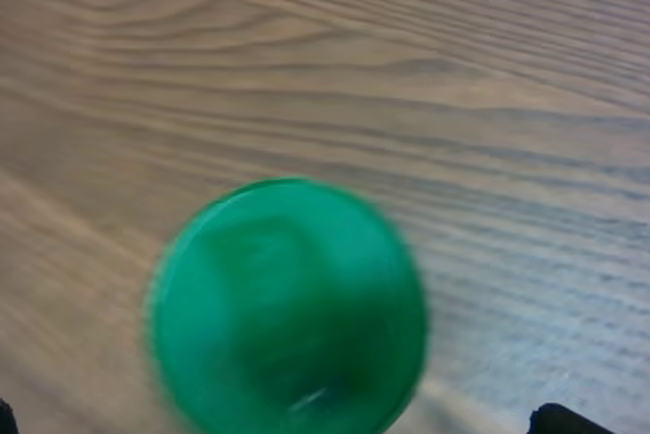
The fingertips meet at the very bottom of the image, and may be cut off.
L/R offset from the jaws to the green lid located at (288, 303) (cm; positive means right):
0.3
hand-cam up/down offset from the gripper axis to the green lid located at (288, 303) (cm; use signs: + is up):
0.7
the green lid located at (288, 303) forward distance from tips along the gripper's axis (cm):
3.0
